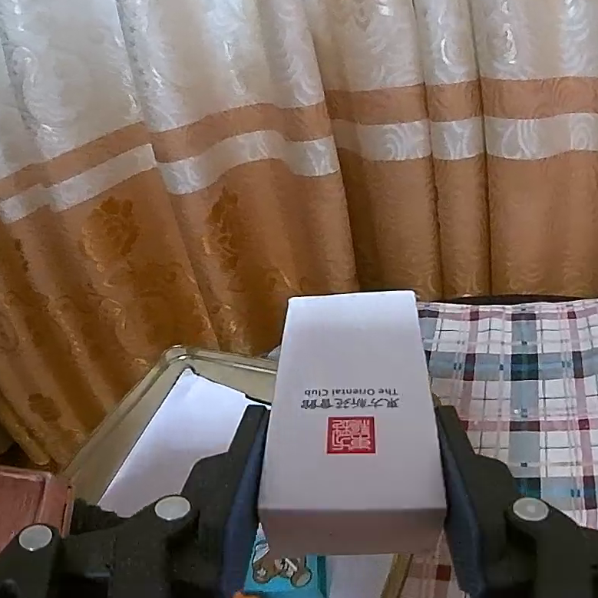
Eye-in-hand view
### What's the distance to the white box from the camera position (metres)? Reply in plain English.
The z-distance from the camera to the white box is 0.106 m.

